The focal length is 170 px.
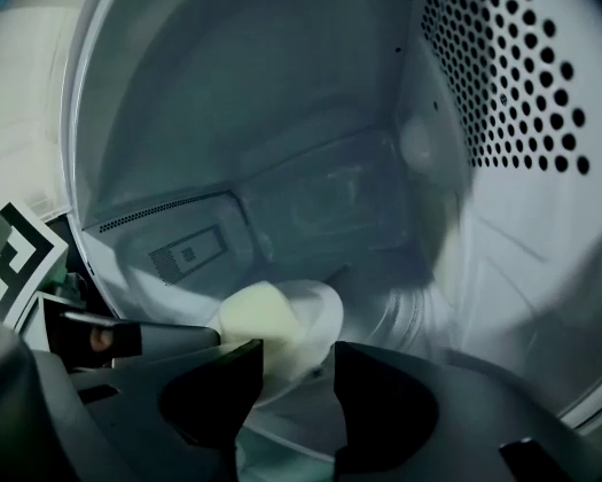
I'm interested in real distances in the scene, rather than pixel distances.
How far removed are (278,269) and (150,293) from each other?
21.2 centimetres

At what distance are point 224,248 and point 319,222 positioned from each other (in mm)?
180

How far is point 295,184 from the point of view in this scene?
0.290 metres

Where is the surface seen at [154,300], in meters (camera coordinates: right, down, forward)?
(-0.194, 0.074, 0.180)

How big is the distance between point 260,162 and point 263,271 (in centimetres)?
19.7

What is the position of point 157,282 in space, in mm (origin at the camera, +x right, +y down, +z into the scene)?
(-196, 54, 193)

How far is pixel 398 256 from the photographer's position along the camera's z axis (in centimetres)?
21.9

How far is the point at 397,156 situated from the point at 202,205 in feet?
1.015

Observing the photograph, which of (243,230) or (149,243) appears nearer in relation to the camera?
(149,243)

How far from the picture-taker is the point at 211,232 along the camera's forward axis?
0.290 meters

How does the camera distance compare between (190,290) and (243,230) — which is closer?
(190,290)

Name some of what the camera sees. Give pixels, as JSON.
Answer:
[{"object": "perforated side wall", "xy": [509, 77]}]

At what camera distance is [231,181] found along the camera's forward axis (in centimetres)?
28.7

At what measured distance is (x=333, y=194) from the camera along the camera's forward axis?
0.274 metres

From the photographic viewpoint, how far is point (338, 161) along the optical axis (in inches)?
9.81

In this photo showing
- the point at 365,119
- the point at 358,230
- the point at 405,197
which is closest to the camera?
the point at 365,119

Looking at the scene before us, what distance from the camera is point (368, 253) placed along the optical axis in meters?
0.259

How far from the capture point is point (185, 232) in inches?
9.68
